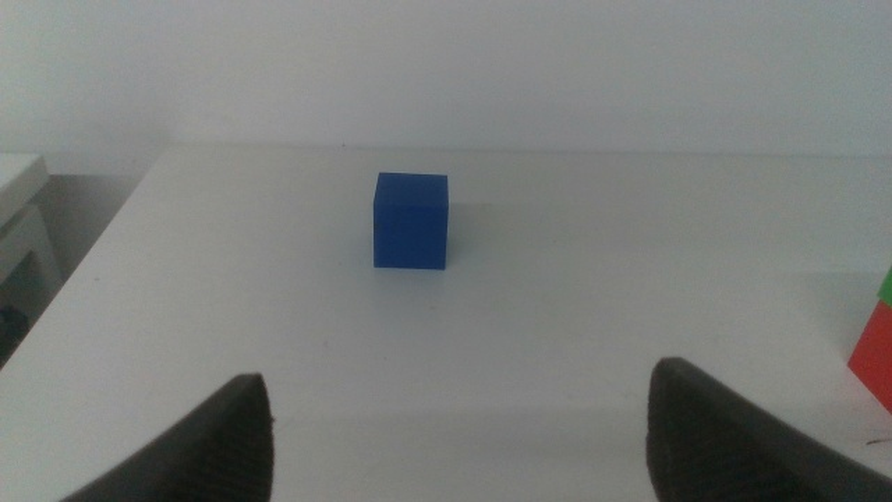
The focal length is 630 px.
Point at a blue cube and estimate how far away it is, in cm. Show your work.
Position in the image: (410, 194)
Endpoints: (408, 266), (412, 175)
Size in the image = sqrt((412 - 408)^2 + (266 - 175)^2) = 91 px
Actual size: about 6.6 cm
Distance = focal length * actual size / size in the image = 630 * 6.6 / 91 = 45.7 cm
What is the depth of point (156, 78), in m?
0.574
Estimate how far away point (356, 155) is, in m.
0.613
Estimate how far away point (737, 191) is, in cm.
58.0
